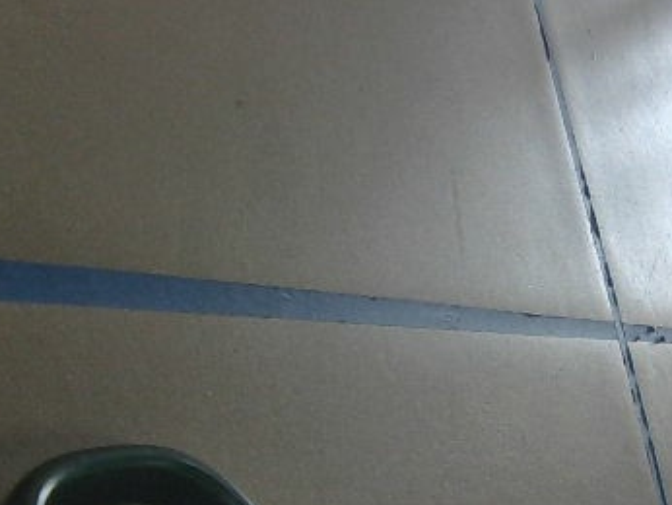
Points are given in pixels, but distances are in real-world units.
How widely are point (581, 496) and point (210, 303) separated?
0.21m

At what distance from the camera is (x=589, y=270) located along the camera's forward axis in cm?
46.3

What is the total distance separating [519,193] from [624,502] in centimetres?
15.4

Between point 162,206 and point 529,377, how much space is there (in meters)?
0.20

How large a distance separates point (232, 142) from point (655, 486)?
29.8 cm

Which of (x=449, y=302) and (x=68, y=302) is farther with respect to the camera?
(x=449, y=302)

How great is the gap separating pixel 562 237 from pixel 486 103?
8.0cm

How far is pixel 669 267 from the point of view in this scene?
56.5 cm

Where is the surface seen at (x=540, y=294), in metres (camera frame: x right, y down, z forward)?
(0.095, 0.019, 0.411)

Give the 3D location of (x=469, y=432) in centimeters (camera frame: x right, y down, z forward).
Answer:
(4.9, 6.7, 33.2)

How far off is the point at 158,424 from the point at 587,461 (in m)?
0.24

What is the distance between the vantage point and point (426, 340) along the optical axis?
32.8cm

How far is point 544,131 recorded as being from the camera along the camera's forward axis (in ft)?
1.55

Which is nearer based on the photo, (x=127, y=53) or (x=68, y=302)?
(x=68, y=302)

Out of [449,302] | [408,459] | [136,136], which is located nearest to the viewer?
[136,136]

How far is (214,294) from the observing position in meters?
0.25

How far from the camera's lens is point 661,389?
0.49 metres

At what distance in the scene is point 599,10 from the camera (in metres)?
0.60

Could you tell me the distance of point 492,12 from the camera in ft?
1.52

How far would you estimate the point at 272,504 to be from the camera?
9.76 inches

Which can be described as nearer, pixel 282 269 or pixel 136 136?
pixel 136 136

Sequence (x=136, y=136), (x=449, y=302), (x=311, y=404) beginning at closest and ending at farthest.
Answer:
(x=136, y=136), (x=311, y=404), (x=449, y=302)

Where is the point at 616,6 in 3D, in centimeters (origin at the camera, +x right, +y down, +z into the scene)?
(20.2, -17.7, 63.9)
